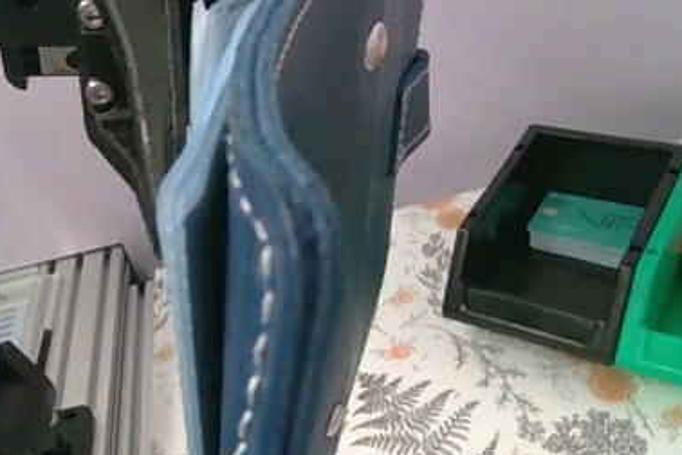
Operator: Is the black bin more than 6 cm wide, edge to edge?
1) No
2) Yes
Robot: 2
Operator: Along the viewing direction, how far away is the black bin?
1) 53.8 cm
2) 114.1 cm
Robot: 1
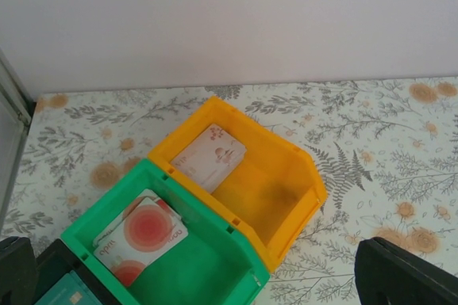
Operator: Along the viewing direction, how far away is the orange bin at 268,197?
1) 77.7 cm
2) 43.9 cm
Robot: 2
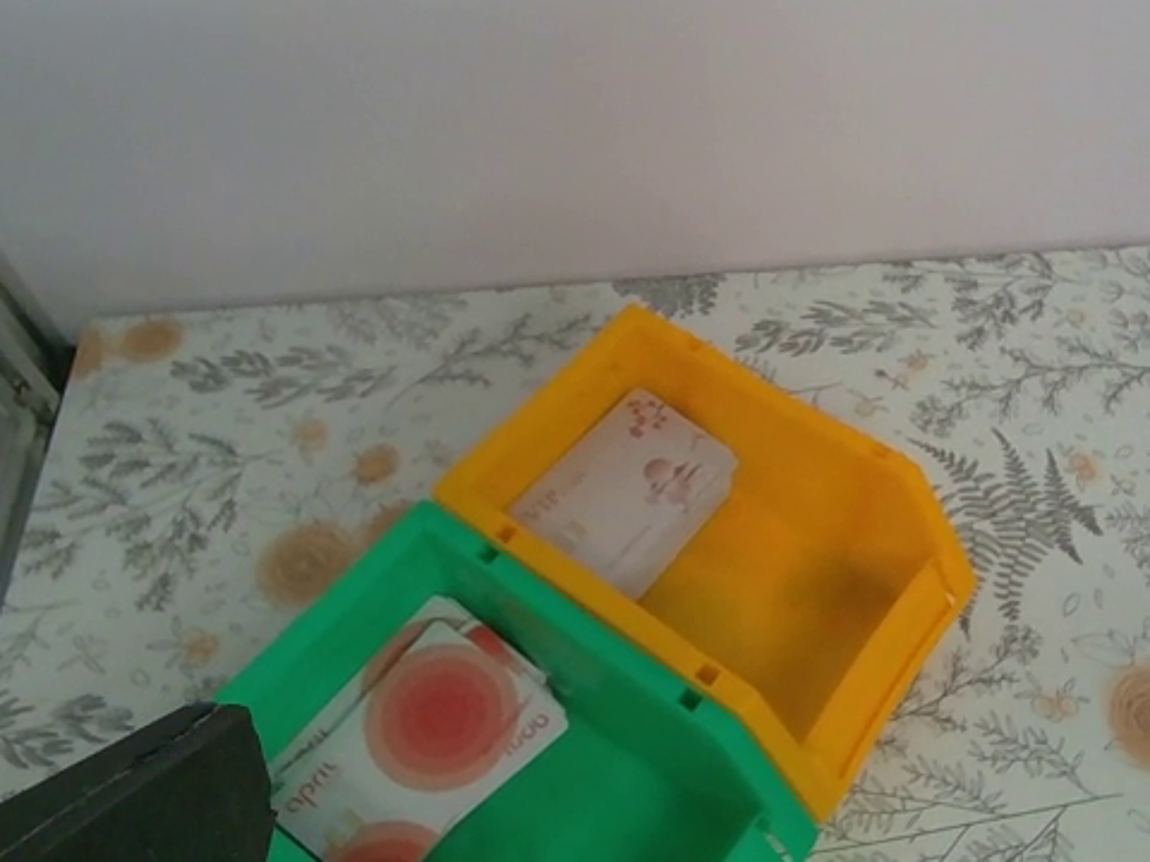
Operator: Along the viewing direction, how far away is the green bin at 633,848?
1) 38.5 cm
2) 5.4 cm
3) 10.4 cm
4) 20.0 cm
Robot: 1
